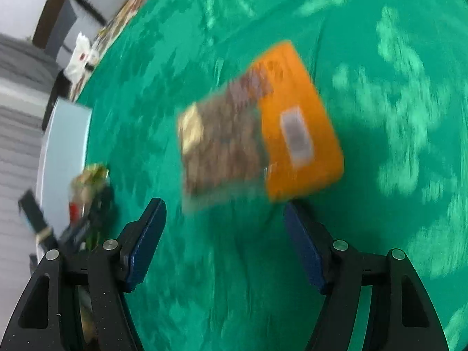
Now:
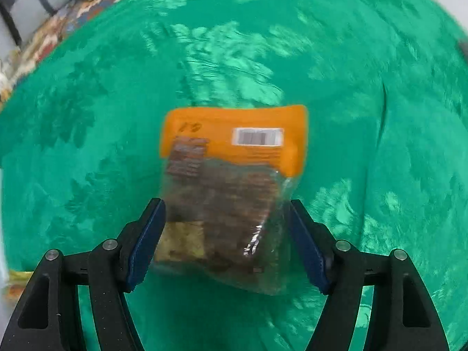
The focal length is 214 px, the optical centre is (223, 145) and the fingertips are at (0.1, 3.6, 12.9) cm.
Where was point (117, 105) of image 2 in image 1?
[166, 41]
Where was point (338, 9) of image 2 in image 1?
out of view
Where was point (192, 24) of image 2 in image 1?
out of view
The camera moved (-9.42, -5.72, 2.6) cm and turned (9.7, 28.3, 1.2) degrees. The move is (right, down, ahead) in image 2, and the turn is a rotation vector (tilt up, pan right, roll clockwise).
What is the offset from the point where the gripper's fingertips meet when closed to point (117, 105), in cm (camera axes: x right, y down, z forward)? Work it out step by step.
Match in image 1: (166, 41)
Lens distortion: significant, but it mostly cancels in the depth
Corrected for the turn = (166, 41) rotated by (-9.7, -28.3, -1.2) degrees = (31, 62)
Parallax in x = 31 - 117 = -86 px
Pixels from centre = 31 - 223 = -192 px
Depth = (focal length · move right - pixels from centre · move ahead) / parallax = (214 · (-9.42) - (-192) · 2.6) / (-86) = (-2015.88 - (-499.2)) / (-86) = -1516.68 / (-86) = 17.6 cm
Right of the camera ≈ -9.6 cm
Down from the camera ≈ -3.7 cm
Offset = (right, down, depth) - fingertips = (-9.6, -3.7, 17.6) - (0.1, 3.6, 12.9) = (-9.7, -7.3, 4.7) cm
Would the fingertips close on that exact spot? no
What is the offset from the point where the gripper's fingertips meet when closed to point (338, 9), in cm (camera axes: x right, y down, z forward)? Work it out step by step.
Match in image 1: out of view, so can't triangulate
Estimated depth ≈ 17.0 cm
Right of the camera ≈ 12.3 cm
Down from the camera ≈ -14.7 cm
Offset = (right, down, depth) - fingertips = (12.3, -14.7, 17.0) - (0.1, 3.6, 12.9) = (12.2, -18.3, 4.1) cm
Would the fingertips close on that exact spot? no
